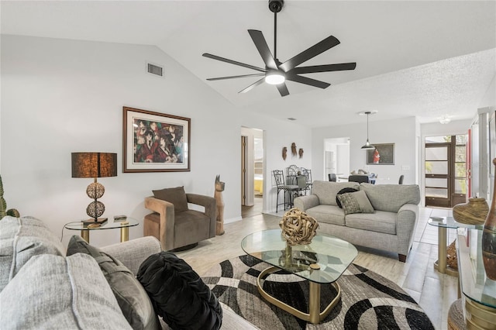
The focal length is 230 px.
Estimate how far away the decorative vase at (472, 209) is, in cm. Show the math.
Edges: (452, 210), (488, 210)
Actual size ~ 30.2 cm
Apparent size = 488 - 452 = 36 px
Depth = focal length * actual size / apparent size = 230 * 30.2 / 36 = 192.9 cm
